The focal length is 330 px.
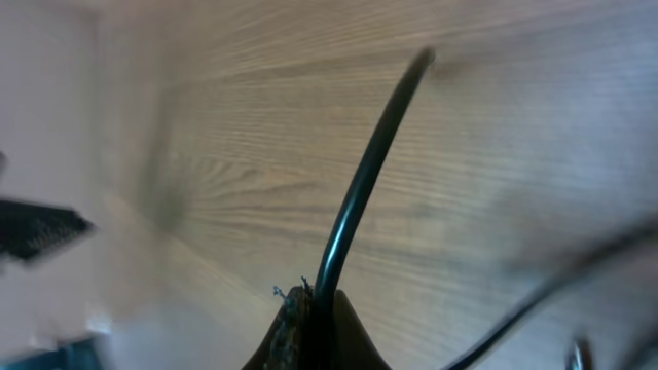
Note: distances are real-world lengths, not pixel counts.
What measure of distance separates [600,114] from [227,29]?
322 mm

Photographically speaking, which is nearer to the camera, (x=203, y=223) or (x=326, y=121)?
(x=326, y=121)

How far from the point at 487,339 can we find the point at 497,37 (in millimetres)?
152

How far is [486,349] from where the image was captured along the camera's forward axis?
0.17 metres

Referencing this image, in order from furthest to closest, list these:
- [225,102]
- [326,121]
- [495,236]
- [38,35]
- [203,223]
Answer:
[38,35], [203,223], [225,102], [326,121], [495,236]

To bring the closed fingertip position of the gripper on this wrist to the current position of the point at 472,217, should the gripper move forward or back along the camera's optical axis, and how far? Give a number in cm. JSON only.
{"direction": "forward", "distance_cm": 7.9}

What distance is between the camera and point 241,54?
0.32 metres

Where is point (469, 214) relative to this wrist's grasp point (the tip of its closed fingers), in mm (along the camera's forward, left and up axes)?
(80, -76, 19)

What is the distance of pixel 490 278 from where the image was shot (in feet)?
0.55

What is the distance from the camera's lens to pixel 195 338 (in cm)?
42.3

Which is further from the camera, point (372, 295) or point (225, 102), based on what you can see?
point (225, 102)

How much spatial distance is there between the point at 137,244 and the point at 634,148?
651mm

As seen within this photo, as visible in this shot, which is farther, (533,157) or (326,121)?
(326,121)

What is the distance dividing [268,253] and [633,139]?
0.844ft

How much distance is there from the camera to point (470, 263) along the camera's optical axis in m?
0.17

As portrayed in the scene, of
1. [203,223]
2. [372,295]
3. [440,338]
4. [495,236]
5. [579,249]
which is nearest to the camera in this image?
[579,249]

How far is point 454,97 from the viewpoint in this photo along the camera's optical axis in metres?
0.18

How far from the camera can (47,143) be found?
70.4 cm

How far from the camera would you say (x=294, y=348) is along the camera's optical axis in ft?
0.20

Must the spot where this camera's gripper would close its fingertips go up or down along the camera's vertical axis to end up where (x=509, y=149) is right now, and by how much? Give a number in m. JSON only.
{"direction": "up", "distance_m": 0.051}

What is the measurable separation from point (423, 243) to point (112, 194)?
2.309 ft

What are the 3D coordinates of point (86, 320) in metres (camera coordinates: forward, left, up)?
(0.775, 0.562, -0.321)

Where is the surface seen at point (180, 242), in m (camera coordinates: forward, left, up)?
(0.445, 0.195, -0.078)

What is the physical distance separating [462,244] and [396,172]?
0.06 m

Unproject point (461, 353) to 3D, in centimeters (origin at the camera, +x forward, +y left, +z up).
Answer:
(18.0, -7.4, -9.2)

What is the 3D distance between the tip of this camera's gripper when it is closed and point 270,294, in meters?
0.23

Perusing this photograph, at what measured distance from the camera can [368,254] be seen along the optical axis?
0.731ft
